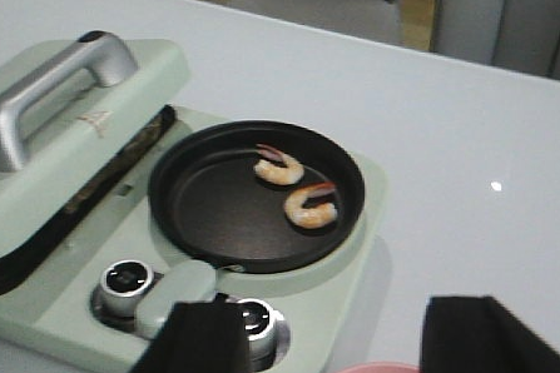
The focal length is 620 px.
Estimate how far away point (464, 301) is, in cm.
11.0
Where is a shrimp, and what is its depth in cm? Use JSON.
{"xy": [303, 215], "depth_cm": 46.8}
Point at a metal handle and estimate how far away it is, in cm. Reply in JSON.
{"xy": [100, 53], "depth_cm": 44.2}
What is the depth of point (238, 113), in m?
0.679
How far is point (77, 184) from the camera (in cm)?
41.1
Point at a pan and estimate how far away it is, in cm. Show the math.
Location: (212, 205)
Opposite edges: (150, 185), (363, 207)
Apparent span = √((363 − 150)² + (207 − 185)²) = 214 px
Actual span ≈ 16.1 cm
Distance = focal length × actual span ÷ apparent span = 620 × 16.1 ÷ 214 = 46.6 cm
